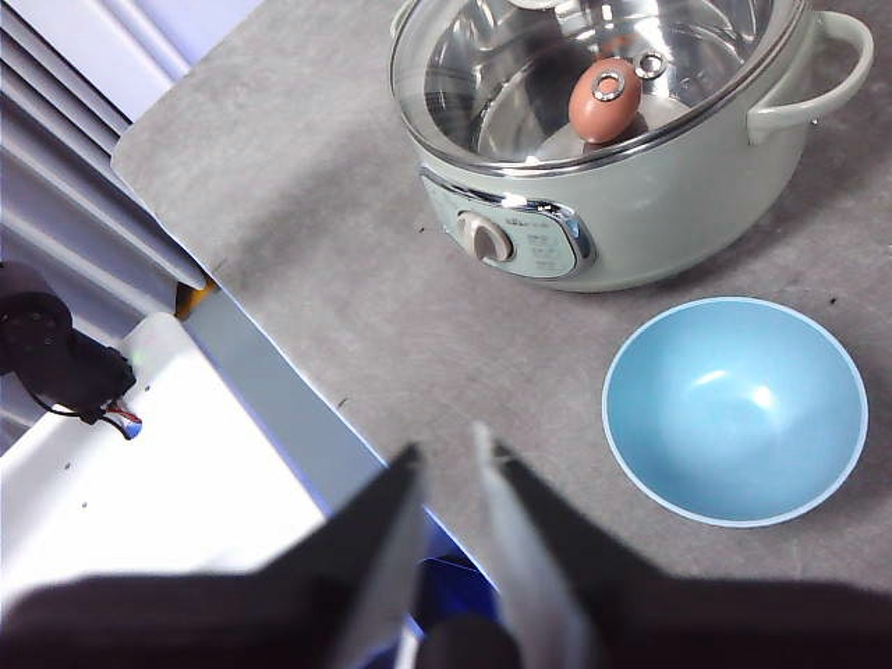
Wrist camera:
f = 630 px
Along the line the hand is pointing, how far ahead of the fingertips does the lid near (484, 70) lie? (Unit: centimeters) 37 centimeters
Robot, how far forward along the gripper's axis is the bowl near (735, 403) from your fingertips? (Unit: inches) 8 inches
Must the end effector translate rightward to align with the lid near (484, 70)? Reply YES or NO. YES
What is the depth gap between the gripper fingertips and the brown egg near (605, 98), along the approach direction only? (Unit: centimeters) 30 centimeters
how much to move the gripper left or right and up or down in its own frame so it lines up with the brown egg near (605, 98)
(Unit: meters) 0.09 meters to the right and 0.07 meters up
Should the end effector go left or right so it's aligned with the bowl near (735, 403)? Right
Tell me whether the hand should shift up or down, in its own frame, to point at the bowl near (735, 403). Down
